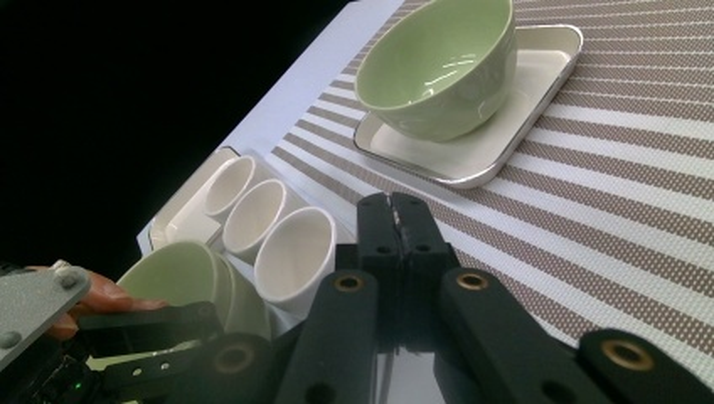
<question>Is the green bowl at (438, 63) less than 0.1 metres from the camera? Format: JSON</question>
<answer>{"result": false}</answer>
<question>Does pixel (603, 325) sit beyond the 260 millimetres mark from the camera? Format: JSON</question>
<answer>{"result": false}</answer>
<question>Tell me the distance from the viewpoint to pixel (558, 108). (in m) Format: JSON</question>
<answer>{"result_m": 0.249}</answer>
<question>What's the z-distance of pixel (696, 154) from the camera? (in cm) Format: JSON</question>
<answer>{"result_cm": 18.5}</answer>
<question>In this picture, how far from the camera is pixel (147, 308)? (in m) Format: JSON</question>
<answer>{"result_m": 0.160}</answer>
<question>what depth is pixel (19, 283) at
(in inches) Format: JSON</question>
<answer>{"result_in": 4.2}</answer>
